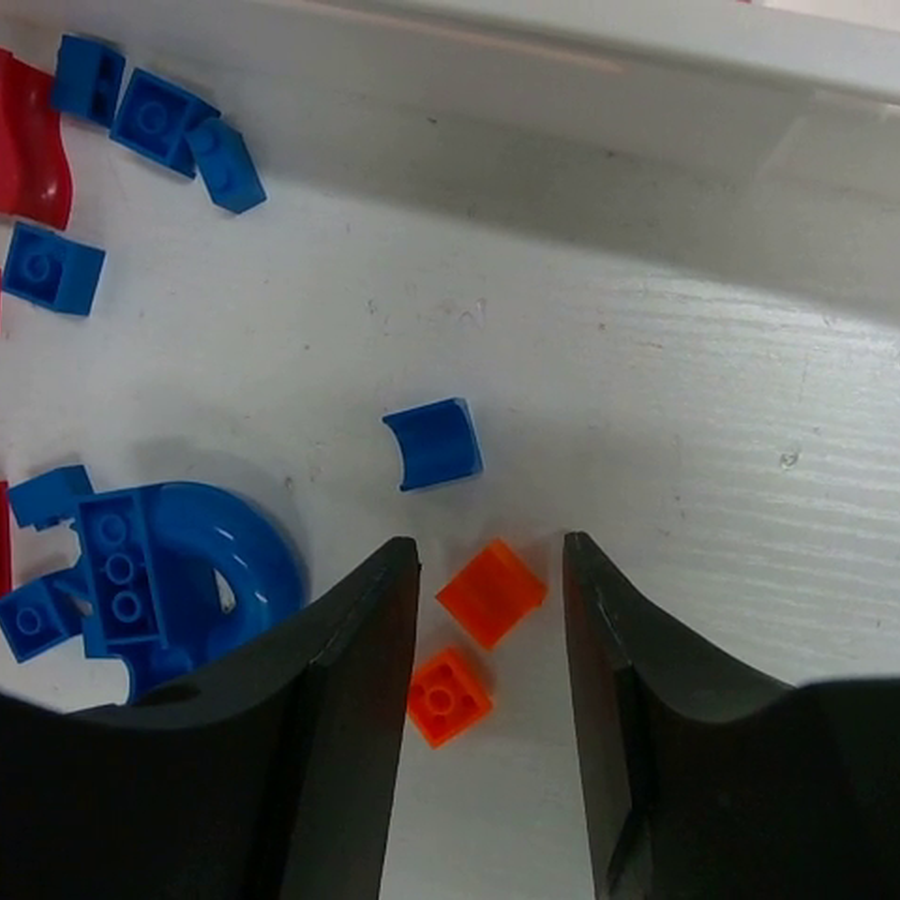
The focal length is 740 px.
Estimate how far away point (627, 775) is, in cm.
6.1
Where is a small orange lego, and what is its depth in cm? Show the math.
Pixel: (447, 698)
Edges: (423, 665), (465, 730)
Size in pixels = sqrt((465 - 423)^2 + (730 - 665)^2) = 77 px
Real size: about 1.6 cm
Depth = focal length * real size / size in pixels = 740 * 1.6 / 77 = 15.4 cm
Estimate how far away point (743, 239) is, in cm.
14.2
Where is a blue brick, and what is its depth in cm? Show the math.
Pixel: (51, 270)
Edges: (40, 304), (63, 237)
Size in pixels = sqrt((63 - 40)^2 + (304 - 237)^2) = 71 px
Real size: about 1.6 cm
Depth = focal length * real size / size in pixels = 740 * 1.6 / 71 = 16.7 cm
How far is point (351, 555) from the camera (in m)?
0.162
